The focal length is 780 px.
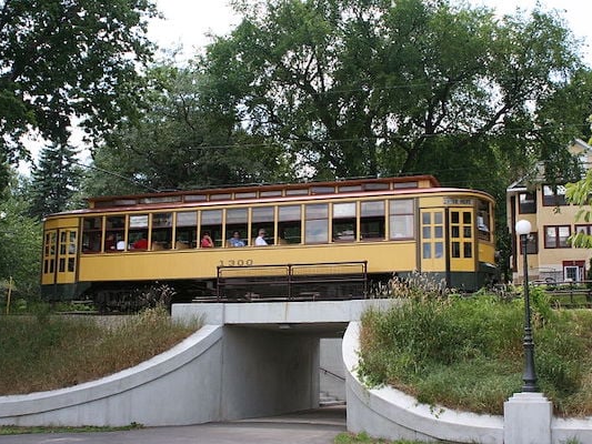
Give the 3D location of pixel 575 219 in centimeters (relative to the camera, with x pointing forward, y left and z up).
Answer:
(920, -329, 3)

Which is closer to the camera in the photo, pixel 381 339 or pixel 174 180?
pixel 381 339

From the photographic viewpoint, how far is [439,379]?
1460 centimetres

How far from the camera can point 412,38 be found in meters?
33.1

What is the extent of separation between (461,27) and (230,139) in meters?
11.1

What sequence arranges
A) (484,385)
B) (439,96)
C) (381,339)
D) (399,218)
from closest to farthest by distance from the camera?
1. (484,385)
2. (381,339)
3. (399,218)
4. (439,96)

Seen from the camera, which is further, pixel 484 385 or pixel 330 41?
pixel 330 41

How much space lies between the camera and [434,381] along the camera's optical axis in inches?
571

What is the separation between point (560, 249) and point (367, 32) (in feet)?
65.8

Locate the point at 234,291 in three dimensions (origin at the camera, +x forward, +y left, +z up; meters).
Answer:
(22.22, 1.73, -1.97)

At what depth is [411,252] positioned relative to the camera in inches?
814

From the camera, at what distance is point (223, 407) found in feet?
66.1

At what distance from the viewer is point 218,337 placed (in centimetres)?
1996

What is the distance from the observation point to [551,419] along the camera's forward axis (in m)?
13.2

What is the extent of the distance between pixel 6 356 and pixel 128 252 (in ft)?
16.2

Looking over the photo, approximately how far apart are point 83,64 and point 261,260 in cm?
834

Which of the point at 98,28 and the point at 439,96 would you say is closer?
the point at 98,28

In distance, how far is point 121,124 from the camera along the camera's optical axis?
83.5 ft

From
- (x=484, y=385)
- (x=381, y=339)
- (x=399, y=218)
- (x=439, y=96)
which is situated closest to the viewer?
(x=484, y=385)

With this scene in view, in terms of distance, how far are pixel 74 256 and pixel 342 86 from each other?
15.1 m

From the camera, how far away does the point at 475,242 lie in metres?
20.8

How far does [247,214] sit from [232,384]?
15.8 feet

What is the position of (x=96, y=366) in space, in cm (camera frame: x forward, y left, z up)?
(1851, 473, -343)
